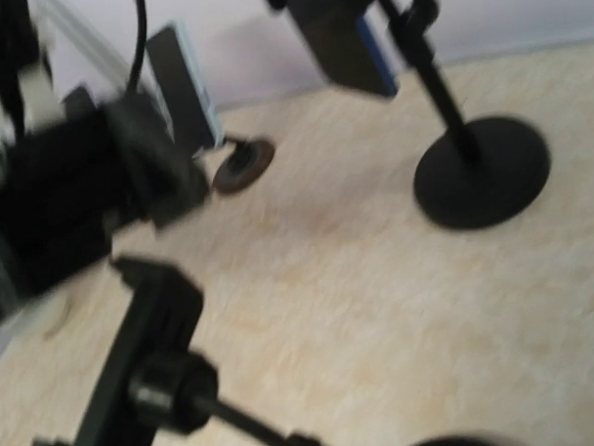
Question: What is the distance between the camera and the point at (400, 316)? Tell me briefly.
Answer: About 370 millimetres from the camera.

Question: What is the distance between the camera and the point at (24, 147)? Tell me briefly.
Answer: About 204 millimetres from the camera.

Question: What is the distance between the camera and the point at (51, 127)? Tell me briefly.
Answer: About 211 millimetres from the camera.

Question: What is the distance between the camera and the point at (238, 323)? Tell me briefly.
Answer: About 471 millimetres from the camera.

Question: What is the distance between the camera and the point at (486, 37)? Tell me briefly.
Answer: About 524 millimetres from the camera.

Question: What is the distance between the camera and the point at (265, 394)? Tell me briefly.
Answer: About 397 millimetres from the camera.

